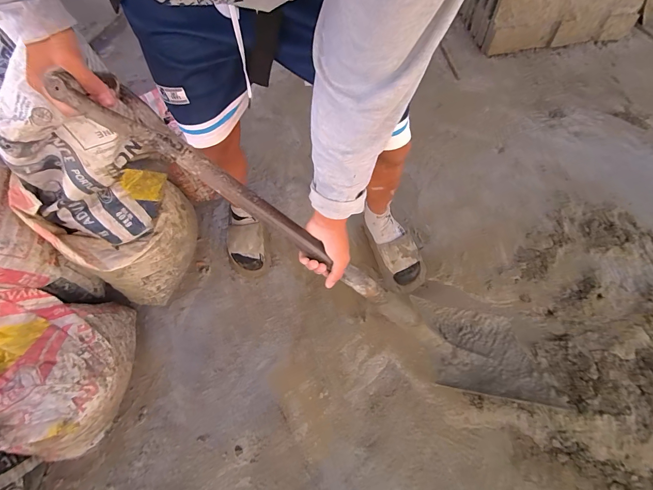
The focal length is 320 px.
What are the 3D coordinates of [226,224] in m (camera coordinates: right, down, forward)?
(-0.334, -0.070, 1.046)

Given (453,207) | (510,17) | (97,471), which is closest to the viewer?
(97,471)

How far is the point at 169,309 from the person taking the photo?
0.944 meters

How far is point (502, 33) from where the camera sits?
1377 mm

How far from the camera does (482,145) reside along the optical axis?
123.4 cm

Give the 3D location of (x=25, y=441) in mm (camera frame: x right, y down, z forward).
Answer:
(-600, 390, 622)

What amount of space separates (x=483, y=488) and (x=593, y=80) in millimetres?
1665

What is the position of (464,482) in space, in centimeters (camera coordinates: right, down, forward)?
(34.7, 60.3, 86.1)

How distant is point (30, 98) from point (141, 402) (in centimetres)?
75.9

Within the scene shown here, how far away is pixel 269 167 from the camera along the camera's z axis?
3.823 ft

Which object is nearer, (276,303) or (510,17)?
(276,303)

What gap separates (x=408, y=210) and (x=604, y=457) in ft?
2.636

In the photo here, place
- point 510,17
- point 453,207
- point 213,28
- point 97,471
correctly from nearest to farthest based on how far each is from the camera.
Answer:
1. point 213,28
2. point 97,471
3. point 453,207
4. point 510,17

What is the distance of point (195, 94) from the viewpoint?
50.9cm

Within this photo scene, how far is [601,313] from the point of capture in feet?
3.160

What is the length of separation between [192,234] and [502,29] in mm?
1496

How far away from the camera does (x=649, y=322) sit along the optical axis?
926 millimetres

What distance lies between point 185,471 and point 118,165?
755mm

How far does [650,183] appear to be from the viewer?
3.884ft

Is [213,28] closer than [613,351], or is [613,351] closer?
[213,28]

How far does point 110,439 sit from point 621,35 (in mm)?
2487

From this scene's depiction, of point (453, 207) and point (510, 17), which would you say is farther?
point (510, 17)

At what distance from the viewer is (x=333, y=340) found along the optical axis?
95.4 cm
